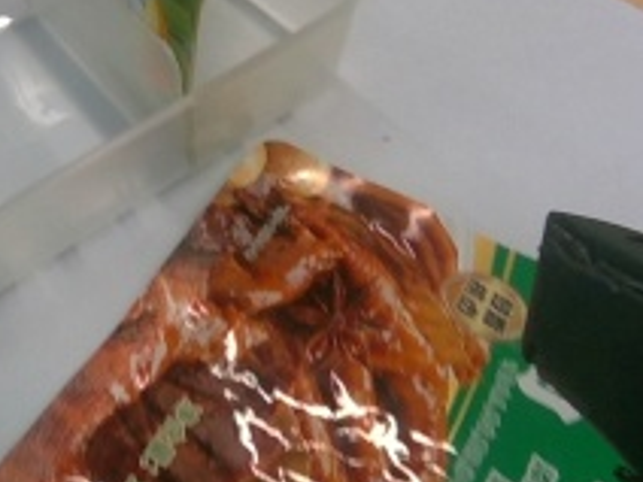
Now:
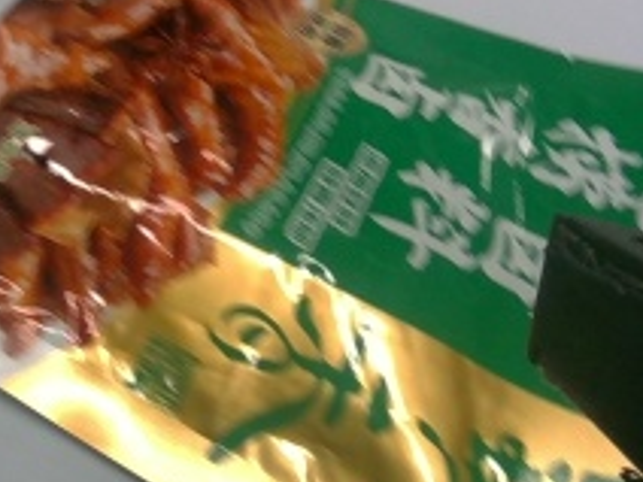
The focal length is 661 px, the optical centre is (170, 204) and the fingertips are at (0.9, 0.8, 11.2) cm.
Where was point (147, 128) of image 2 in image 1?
[307, 417]
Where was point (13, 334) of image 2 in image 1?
out of view
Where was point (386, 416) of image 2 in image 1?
out of view
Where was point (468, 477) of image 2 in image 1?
out of view
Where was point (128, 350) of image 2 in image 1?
out of view
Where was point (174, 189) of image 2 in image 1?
out of view
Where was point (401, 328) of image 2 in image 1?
out of view
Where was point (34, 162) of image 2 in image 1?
[198, 448]
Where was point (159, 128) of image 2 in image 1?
[319, 419]
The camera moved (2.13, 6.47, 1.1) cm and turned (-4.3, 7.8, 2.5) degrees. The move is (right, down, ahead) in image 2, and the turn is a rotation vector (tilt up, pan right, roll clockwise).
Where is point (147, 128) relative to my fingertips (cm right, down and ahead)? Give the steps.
Same point in image 1: (307, 417)
Lens distortion: small
Corrected for the turn = (307, 417) rotated by (4.3, -7.8, -2.5) degrees = (221, 356)
Shift in y = 356 - 128 = 228 px
Pixels from centre = 356 - 204 = 152 px
Depth = (focal length × move down - pixels from centre × move ahead) / shift = (661 × 6.47 - 152 × 1.1) / 228 = (4276.67 - 167.2) / 228 = 4109.47 / 228 = 18.0 cm
Right of the camera = (x - centre x) × depth / focal length = (147 - 170) × 18.0 / 661 = -0.6 cm
Down from the camera = (y - centre y) × depth / focal length = (128 - 204) × 18.0 / 661 = -2.1 cm
From the fingertips = (right, down, depth) - fingertips = (-0.6, -2.1, 18.0) - (0.9, 0.8, 11.2) = (-1.5, -2.9, 6.8) cm
Would closing now pinch that exact spot? no
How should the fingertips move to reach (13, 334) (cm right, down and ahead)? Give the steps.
Same point in image 1: out of view, so can't triangulate
Depth ≈ 15.3 cm
Right of the camera = (x - centre x) × depth / focal length = (13 - 170) × 15.3 / 661 = -3.6 cm
Down from the camera = (y - centre y) × depth / focal length = (334 - 204) × 15.3 / 661 = 3.0 cm
From the fingertips = (right, down, depth) - fingertips = (-3.6, 3.0, 15.3) - (0.9, 0.8, 11.2) = (-4.5, 2.2, 4.1) cm
Would closing now pinch that exact spot? no
